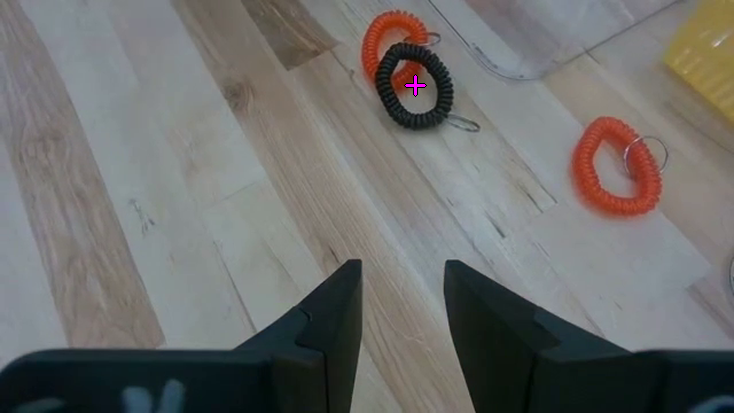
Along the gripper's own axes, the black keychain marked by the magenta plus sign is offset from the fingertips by 1.9cm to the right, 4.6cm up and 15.2cm forward.
